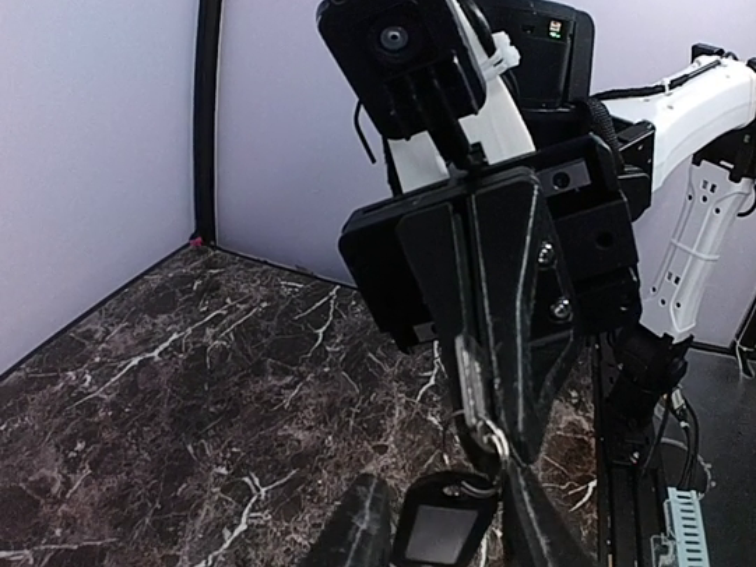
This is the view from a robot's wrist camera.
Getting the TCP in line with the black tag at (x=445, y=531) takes 0.000m to the left and 0.011m down.
